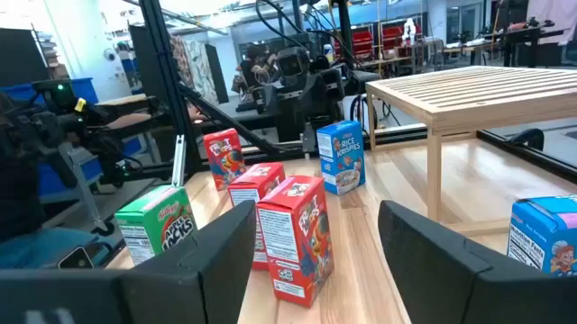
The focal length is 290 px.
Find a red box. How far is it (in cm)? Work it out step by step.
Pixel: (223, 148)
Edge pixels: (209, 163), (242, 155)
Size in the image = √((242 − 209)² + (163 − 155)²) = 34 px
Actual size ≈ 7.7 cm
Depth = focal length × actual size / size in the image = 290 × 7.7 / 34 = 65.7 cm
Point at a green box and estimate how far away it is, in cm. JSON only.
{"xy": [155, 220], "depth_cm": 32.6}
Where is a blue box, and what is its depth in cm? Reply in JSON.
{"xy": [339, 136], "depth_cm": 51.5}
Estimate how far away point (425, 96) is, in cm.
39.5
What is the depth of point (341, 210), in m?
0.47
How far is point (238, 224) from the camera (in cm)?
8.2
